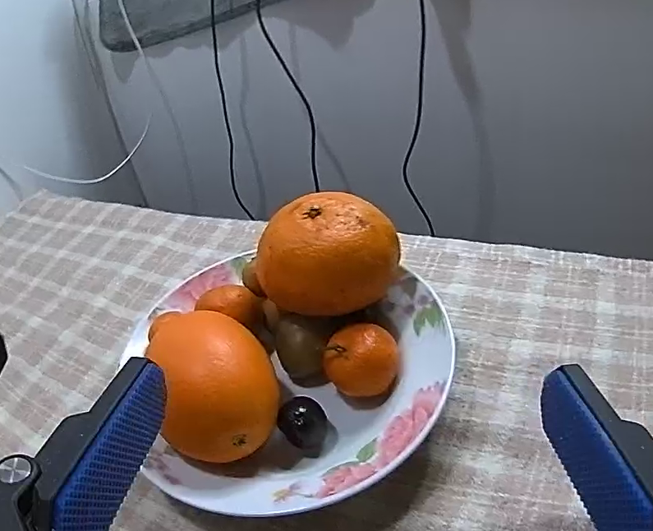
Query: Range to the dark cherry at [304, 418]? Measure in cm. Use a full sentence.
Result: The range from the camera to the dark cherry at [304, 418] is 22.7 centimeters.
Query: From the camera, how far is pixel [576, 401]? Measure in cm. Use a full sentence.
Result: Pixel [576, 401] appears at a camera distance of 9.3 centimeters.
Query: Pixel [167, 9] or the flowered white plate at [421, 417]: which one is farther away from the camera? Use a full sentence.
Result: Comparing pixel [167, 9] with the flowered white plate at [421, 417], the object at greater depth is pixel [167, 9].
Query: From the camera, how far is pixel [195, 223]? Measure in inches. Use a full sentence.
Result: The distance from the camera to pixel [195, 223] is 16.6 inches.
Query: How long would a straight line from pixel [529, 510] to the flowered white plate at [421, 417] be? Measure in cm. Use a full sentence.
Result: The real-world distance between pixel [529, 510] and the flowered white plate at [421, 417] is approximately 6.7 centimeters.
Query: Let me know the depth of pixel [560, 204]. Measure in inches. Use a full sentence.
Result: From where the picture was taken, pixel [560, 204] is about 19.0 inches away.
